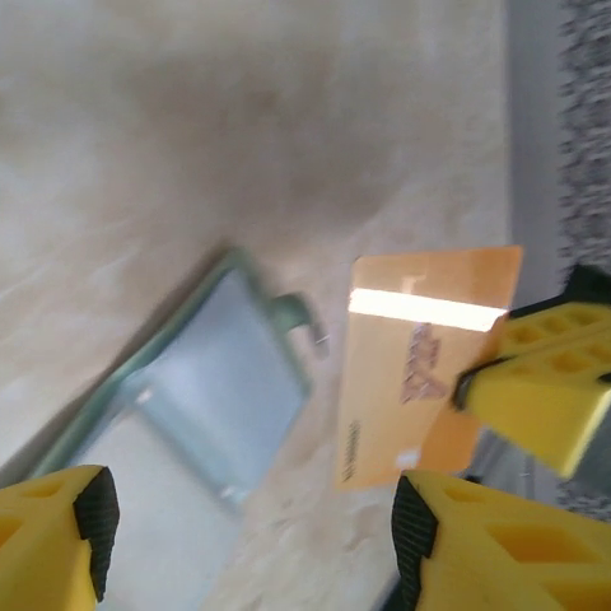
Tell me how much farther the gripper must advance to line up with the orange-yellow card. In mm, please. 61 millimetres.
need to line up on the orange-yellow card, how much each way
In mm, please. That's 50 millimetres right and 8 millimetres up.
